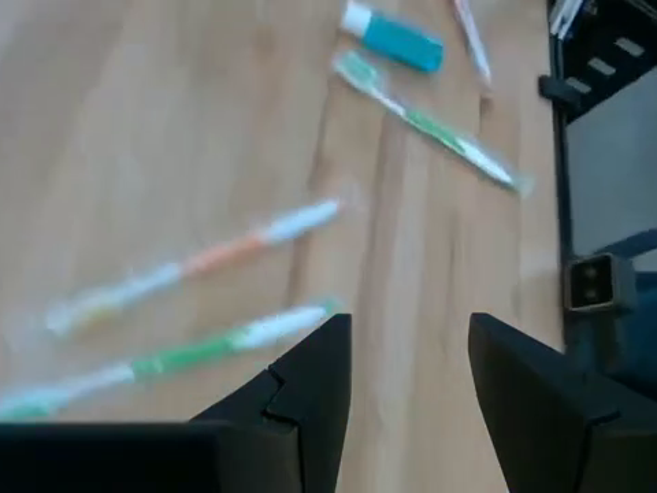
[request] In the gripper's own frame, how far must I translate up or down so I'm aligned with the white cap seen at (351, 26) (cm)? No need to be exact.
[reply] 10 centimeters up
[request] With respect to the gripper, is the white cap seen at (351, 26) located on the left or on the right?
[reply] Left
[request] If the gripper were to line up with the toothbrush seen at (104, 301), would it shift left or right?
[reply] Left
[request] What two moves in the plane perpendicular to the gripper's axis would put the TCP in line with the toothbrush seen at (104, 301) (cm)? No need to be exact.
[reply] 15 centimeters left, then 5 centimeters down
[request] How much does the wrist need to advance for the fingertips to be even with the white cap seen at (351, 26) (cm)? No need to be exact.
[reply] 29 centimeters
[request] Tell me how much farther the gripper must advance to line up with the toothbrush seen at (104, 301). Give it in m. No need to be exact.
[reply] 0.11 meters
